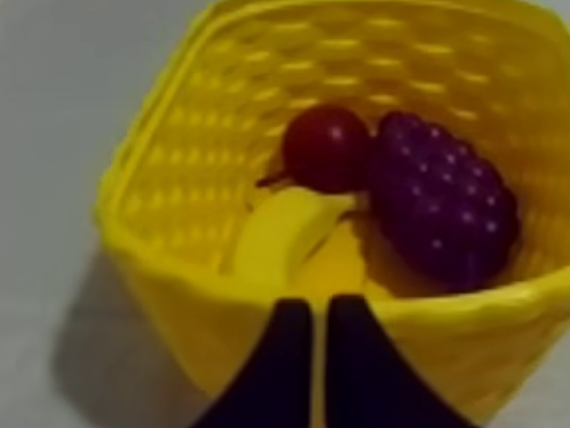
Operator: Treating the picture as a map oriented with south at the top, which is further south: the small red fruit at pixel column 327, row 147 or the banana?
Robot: the small red fruit
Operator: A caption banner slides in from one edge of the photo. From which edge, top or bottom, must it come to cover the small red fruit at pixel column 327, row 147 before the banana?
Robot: top
